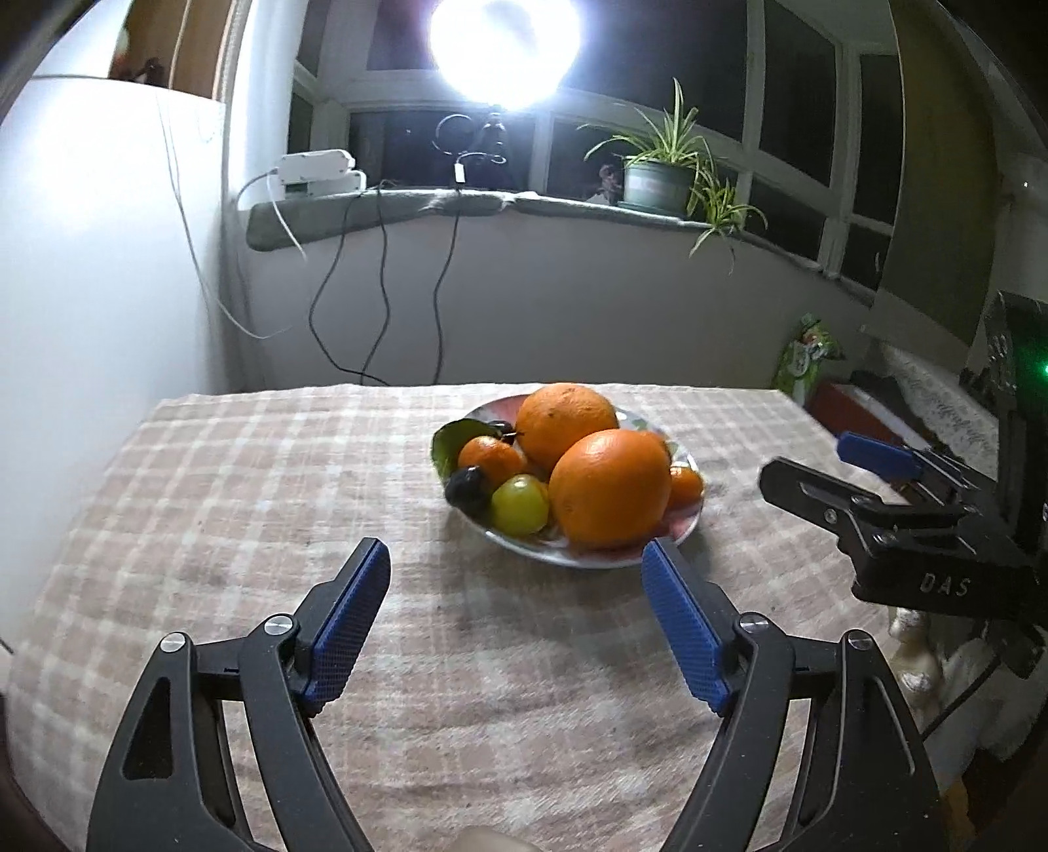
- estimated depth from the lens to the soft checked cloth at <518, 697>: 15.8 centimeters
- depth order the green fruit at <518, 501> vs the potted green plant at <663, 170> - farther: the potted green plant
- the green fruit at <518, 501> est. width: 3.1 centimeters
